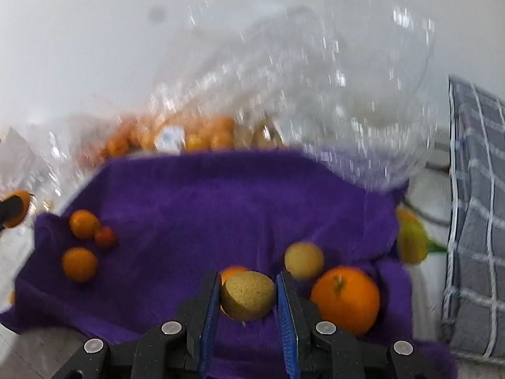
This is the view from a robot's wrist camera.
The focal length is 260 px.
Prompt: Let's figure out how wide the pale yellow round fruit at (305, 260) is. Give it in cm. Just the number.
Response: 2.7

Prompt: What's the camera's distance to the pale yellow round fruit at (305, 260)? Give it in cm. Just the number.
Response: 16.3

